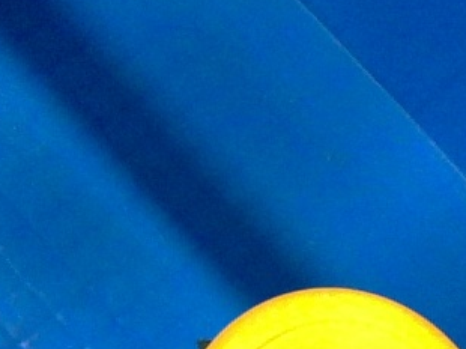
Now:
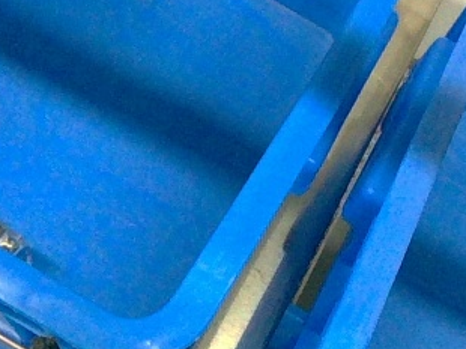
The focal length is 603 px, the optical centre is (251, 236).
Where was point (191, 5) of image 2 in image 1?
[386, 180]
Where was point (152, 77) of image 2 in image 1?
[318, 268]
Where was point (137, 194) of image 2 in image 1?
out of view
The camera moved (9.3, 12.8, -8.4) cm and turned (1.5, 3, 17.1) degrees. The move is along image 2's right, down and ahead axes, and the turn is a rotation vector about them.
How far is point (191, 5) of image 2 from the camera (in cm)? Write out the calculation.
In image 1: (386, 180)
Lens distortion: small
Corrected for the turn = (386, 180) rotated by (-1.5, -3, -17.1) degrees = (334, 164)
Shift in y = 164 − 5 = 159 px
Pixels from centre = 164 − 236 = -72 px
Depth = (focal length × move down − pixels from centre × move ahead) / shift = (603 × 12.8 − (-72) × (-8.4)) / 159 = (7718.4 − 604.8) / 159 = 7113.6 / 159 = 44.7 cm
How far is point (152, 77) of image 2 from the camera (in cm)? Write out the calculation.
In image 1: (318, 268)
Lens distortion: small
Corrected for the turn = (318, 268) rotated by (-1.5, -3, -17.1) degrees = (295, 267)
Shift in y = 267 − 77 = 190 px
Pixels from centre = 267 − 236 = 31 px
Depth = (focal length × move down − pixels from centre × move ahead) / shift = (603 × 12.8 − 31 × (-8.4)) / 190 = (7718.4 − (-260.4)) / 190 = 7978.8 / 190 = 42.0 cm
